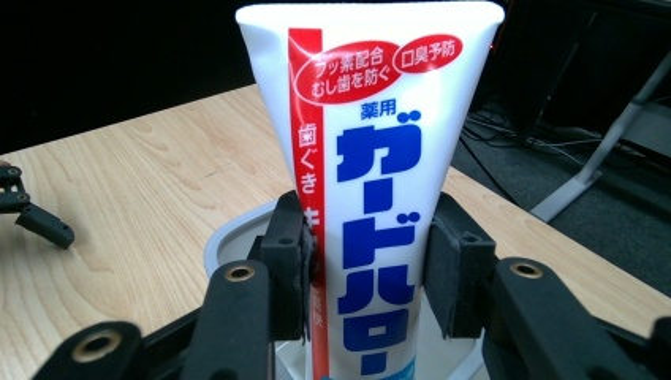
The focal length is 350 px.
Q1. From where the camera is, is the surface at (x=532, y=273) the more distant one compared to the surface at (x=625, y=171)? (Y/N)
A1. N

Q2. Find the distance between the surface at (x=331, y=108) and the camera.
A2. 0.07 m

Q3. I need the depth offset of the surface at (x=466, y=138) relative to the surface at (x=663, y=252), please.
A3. 0.47 m

